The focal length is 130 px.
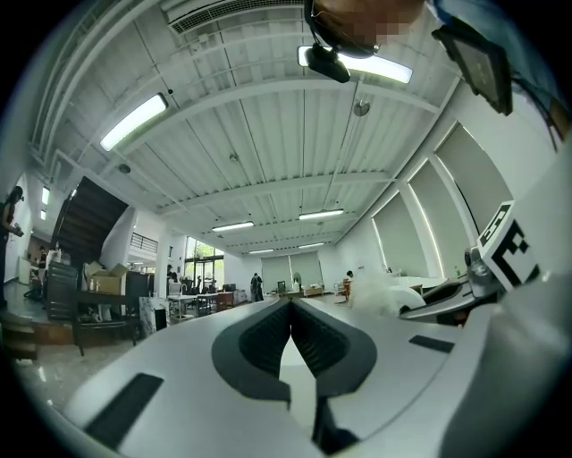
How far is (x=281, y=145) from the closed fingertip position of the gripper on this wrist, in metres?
2.228

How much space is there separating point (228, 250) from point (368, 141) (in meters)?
5.842

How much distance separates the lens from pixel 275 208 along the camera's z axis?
3.643 meters

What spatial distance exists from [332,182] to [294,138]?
117.4 cm

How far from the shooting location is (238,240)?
527.3 cm

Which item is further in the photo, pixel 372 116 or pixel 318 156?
pixel 318 156

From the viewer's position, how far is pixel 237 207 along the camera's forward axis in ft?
10.866

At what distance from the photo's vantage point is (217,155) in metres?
1.830

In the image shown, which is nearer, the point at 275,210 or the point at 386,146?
the point at 386,146

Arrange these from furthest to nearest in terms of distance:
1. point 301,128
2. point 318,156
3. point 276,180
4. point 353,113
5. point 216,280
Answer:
point 216,280, point 276,180, point 318,156, point 301,128, point 353,113

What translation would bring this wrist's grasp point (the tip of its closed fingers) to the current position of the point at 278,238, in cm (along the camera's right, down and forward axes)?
(-44.0, 29.4, 549.8)

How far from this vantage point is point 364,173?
257.6 cm

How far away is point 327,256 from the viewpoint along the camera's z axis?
5.668 m

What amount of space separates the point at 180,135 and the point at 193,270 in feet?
19.567

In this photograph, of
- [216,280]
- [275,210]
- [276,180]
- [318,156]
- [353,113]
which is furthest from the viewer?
[216,280]

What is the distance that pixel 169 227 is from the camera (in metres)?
2.982

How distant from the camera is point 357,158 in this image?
88.77 inches

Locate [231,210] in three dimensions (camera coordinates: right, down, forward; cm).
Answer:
(-151.5, -52.0, 342.4)

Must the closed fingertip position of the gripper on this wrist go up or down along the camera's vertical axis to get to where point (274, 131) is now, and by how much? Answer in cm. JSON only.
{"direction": "up", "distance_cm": 143.5}

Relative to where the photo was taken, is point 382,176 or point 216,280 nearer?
point 382,176

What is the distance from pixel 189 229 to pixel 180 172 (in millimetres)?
2512

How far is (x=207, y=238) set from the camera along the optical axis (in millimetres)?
4676

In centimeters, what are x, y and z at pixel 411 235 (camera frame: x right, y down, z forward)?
(291.5, 13.3, 255.6)

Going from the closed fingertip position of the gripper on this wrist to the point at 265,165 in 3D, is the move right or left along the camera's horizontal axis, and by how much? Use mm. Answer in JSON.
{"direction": "left", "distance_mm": 410}

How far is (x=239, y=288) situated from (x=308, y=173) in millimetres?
5507

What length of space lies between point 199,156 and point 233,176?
71.1cm

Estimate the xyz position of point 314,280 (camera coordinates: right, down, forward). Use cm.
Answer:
(116.6, 231.8, 593.6)
